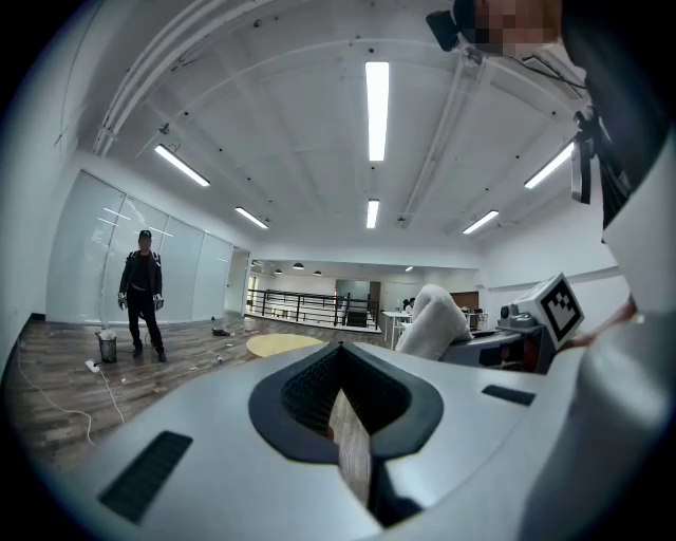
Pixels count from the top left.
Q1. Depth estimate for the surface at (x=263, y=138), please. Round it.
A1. That's 227 cm.

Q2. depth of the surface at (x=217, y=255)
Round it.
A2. About 389 cm from the camera.

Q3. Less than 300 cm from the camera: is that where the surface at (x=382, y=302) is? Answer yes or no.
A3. No.

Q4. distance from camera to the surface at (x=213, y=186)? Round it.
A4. The camera is 320 cm from the surface at (x=213, y=186).

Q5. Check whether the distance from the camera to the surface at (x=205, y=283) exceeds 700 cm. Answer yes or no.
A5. No.

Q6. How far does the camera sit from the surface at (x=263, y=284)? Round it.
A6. I'd estimate 589 cm.

